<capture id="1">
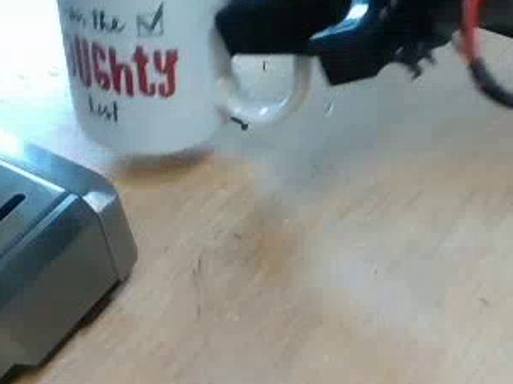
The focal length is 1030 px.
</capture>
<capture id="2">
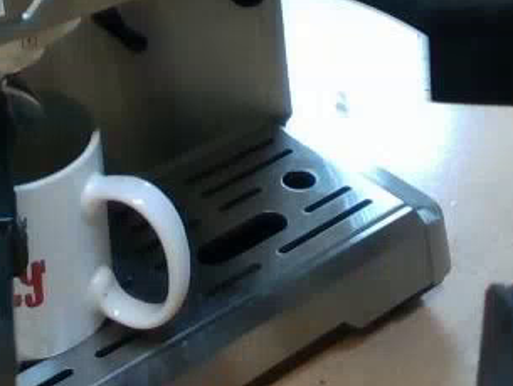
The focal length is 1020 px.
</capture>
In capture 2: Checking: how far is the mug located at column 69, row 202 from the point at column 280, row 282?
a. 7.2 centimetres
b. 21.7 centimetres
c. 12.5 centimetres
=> c
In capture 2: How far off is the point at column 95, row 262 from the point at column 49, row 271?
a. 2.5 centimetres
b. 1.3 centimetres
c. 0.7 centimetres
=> a
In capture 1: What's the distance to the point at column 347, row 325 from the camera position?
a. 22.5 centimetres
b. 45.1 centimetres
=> b
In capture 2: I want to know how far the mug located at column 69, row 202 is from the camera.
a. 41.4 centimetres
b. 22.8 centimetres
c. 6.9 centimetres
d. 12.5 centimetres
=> a
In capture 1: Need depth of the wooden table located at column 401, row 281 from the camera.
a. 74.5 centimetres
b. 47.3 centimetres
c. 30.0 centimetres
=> b
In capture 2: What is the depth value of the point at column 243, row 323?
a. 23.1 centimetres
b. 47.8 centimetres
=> b
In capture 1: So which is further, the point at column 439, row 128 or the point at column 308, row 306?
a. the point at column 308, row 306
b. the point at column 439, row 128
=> b
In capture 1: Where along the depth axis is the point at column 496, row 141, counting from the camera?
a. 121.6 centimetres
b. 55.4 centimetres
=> b
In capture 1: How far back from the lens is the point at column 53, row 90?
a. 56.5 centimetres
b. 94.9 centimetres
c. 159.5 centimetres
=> a
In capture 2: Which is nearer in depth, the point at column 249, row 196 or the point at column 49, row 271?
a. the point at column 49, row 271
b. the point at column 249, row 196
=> a
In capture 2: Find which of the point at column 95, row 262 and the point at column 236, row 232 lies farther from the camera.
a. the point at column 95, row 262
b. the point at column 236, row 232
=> b
